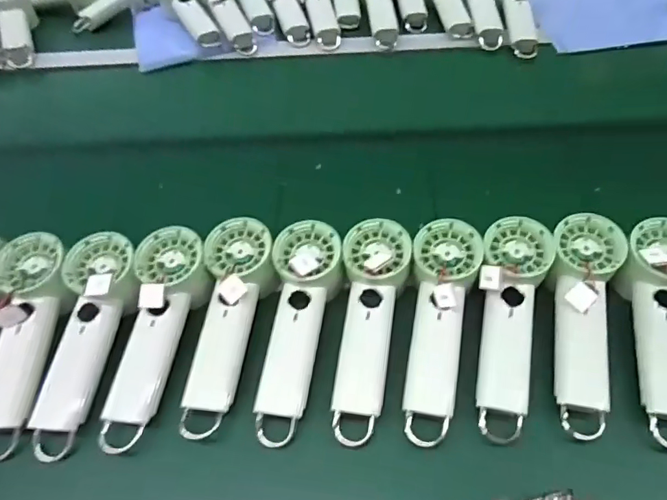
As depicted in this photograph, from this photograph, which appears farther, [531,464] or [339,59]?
[339,59]

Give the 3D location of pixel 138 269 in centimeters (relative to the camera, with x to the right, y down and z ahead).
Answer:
(-18.2, 1.9, 45.8)

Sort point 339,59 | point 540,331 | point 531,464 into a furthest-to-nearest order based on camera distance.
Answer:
point 339,59 → point 540,331 → point 531,464

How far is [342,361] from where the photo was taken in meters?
0.422

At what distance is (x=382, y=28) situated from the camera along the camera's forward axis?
30.13 inches

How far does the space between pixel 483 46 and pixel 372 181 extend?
0.320 m

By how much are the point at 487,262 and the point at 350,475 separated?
0.715 feet

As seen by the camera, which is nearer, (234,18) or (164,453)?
(164,453)

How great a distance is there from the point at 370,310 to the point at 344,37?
1.710ft

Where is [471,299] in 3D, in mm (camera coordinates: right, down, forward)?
(128, 46, 437)

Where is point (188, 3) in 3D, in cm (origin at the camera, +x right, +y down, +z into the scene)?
(-23.5, -40.3, 79.5)

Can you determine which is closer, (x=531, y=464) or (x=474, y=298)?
(x=531, y=464)

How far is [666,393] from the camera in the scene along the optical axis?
38.0 cm

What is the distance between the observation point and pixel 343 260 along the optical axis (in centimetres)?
44.4

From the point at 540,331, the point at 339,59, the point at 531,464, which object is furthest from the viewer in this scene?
the point at 339,59

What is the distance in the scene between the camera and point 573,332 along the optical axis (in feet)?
1.354

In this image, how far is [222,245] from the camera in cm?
47.2

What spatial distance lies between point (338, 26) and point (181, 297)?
0.530 metres

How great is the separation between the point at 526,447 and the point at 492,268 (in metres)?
0.151

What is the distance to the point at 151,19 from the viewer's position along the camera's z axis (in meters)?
0.820

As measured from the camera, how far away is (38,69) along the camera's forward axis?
2.626 ft

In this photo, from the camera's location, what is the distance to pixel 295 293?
1.465 feet

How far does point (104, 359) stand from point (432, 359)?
0.964 feet
